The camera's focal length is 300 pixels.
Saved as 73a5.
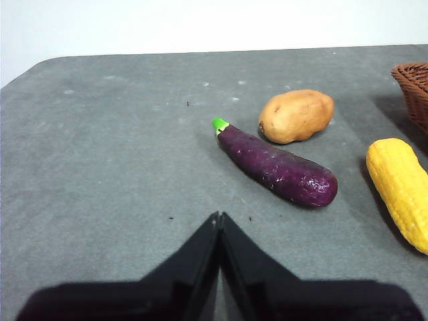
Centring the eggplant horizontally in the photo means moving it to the left.
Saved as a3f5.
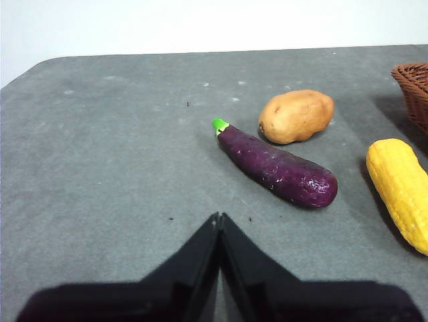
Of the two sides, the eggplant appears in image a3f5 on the right.
